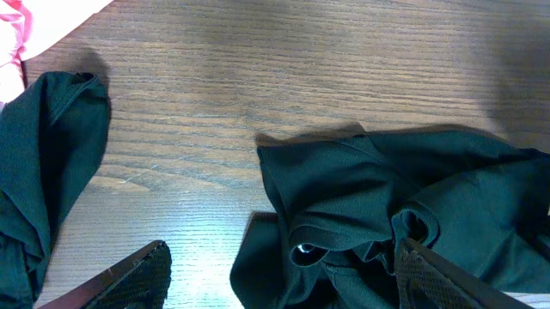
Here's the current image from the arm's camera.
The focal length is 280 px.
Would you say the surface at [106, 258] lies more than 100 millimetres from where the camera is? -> yes
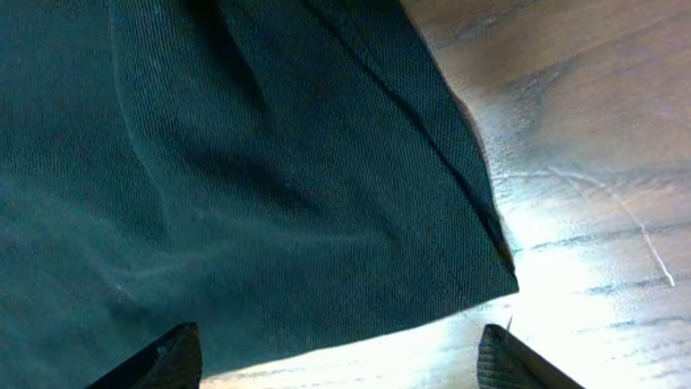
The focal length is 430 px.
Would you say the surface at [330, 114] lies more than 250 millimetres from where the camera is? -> no
